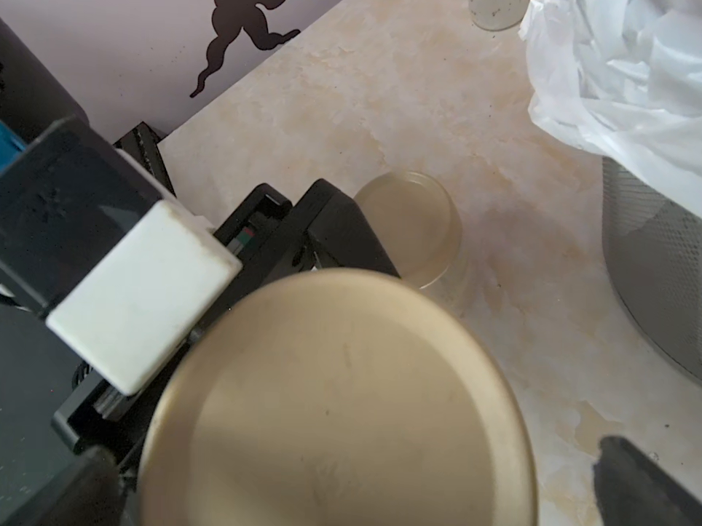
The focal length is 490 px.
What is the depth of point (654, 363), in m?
0.348
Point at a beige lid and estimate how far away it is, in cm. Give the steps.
Pixel: (338, 478)
Endpoints: (143, 457), (531, 457)
Span in the image = 531 − 143 = 388 px
Physical span ≈ 7.8 cm
Distance from the camera = focal length × physical span / span in the image = 490 × 7.8 / 388 = 9.9 cm
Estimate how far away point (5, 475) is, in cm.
49.6
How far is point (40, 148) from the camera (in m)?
0.096
